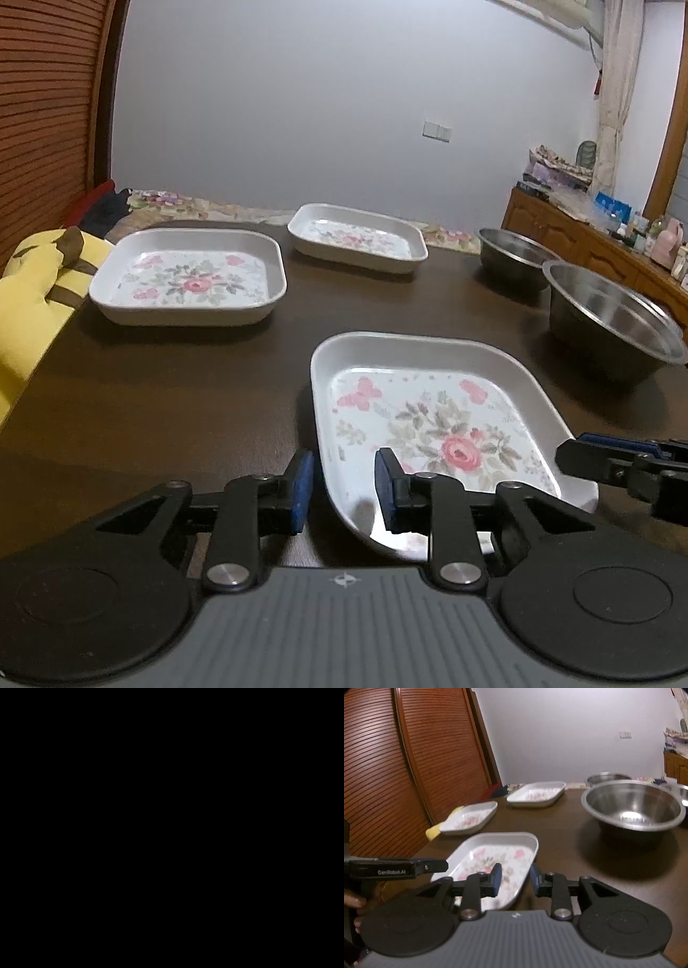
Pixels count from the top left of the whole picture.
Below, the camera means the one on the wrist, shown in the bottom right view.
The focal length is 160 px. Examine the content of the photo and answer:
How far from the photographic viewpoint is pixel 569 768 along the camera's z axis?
203.5 centimetres

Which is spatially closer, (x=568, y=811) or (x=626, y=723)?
(x=568, y=811)

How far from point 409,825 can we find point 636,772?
2540 mm

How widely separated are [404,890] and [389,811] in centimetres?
66.5

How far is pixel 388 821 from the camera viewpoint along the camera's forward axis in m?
0.65

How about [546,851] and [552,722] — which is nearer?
[546,851]

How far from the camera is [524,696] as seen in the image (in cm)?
168.1

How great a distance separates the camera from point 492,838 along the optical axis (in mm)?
282

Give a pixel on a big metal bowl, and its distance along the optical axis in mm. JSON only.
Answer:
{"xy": [632, 805], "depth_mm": 245}

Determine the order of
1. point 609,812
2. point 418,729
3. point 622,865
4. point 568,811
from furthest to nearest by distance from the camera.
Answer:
point 418,729 → point 568,811 → point 609,812 → point 622,865

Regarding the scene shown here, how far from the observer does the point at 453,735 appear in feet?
3.25

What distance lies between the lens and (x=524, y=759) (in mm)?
2232

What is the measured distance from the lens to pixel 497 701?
184.4cm

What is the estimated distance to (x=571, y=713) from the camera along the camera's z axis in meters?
1.60

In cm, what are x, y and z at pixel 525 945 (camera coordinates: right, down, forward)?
(0.3, 3.7, 4.1)

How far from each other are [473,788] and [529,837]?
1.13 m

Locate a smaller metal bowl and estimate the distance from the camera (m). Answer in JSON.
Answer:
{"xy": [607, 776], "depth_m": 0.368}

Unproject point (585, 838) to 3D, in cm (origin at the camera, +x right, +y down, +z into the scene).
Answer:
(10.9, 1.4, 23.9)

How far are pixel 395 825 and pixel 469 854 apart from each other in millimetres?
711
